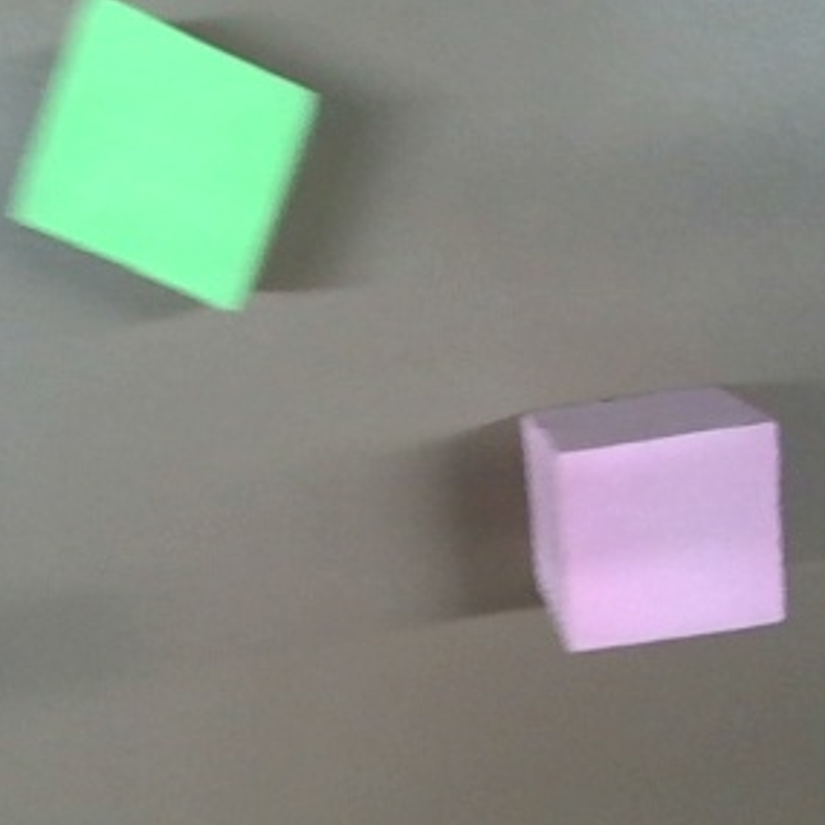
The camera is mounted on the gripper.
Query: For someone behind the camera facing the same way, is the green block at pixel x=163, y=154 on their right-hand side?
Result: no
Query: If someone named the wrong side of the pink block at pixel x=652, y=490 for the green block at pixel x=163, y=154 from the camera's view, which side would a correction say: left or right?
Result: left
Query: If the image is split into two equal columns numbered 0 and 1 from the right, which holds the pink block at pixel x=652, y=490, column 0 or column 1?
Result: column 0
